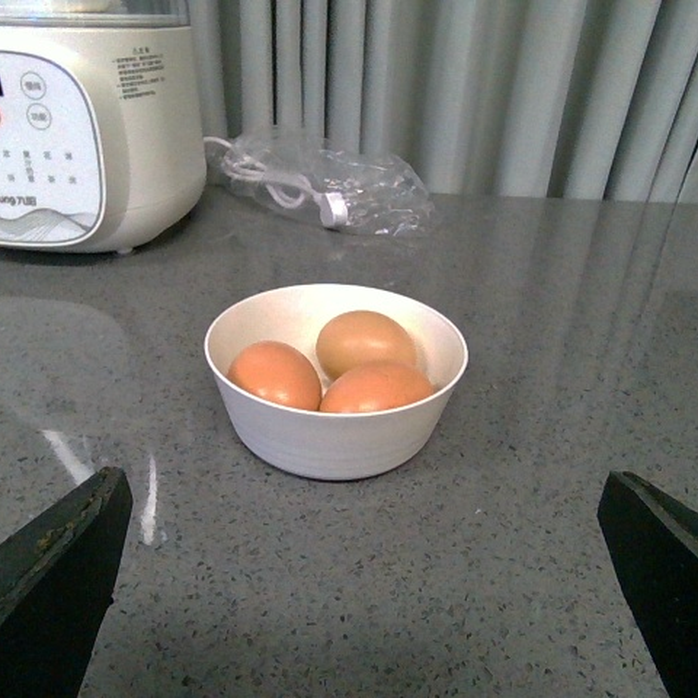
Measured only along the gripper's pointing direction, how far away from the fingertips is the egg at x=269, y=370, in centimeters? Around 14.3 centimeters forward.
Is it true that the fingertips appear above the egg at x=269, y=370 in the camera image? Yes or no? No.
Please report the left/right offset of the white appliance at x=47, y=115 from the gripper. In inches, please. 7.3 inches left, approximately.
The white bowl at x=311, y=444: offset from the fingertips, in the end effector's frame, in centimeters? The gripper should go 0.7 centimeters left, 7.8 centimeters down and 10.9 centimeters forward.
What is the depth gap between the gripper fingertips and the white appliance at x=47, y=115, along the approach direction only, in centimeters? Around 34.2 centimeters forward.
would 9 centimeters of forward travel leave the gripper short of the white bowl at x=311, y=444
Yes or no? Yes.
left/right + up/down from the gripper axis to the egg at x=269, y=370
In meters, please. Aligning the claw with the egg at x=269, y=370 in the gripper frame takes 0.025 meters left and 0.063 meters down.
